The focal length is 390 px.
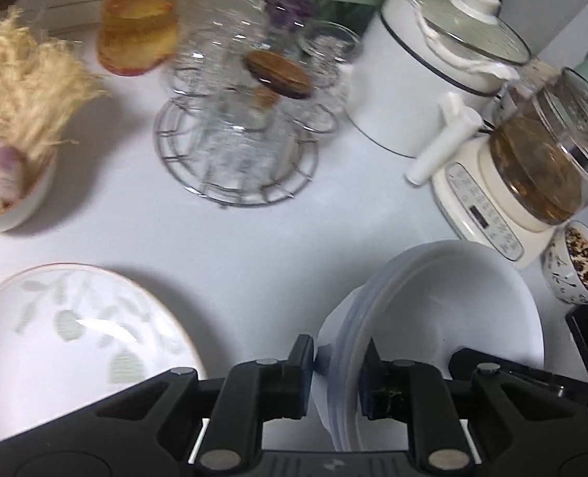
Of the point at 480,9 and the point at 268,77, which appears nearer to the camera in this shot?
the point at 268,77

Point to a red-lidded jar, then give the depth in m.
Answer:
[140, 18], 0.345 m

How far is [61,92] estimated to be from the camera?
24.3 centimetres

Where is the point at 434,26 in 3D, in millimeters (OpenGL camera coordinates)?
(131, 210, -319)

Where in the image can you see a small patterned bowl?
(581, 272)

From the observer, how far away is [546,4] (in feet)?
2.044

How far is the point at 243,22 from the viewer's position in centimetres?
29.7

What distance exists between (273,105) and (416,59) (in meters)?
0.175

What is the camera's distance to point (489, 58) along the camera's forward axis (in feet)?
1.046

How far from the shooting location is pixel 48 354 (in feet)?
0.763

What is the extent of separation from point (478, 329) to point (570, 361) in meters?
0.387

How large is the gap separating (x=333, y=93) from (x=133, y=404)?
13.31 inches

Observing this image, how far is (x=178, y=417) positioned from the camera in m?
0.079

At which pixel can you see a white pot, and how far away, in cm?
[430,80], 35.9 cm

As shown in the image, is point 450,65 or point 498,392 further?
point 450,65

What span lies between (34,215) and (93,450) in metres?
0.310

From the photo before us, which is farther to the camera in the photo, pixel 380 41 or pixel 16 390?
pixel 380 41

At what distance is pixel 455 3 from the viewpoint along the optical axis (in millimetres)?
339

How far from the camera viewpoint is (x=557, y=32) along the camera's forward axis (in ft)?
2.410

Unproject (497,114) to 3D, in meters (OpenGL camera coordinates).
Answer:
(0.336, 0.213, -0.563)
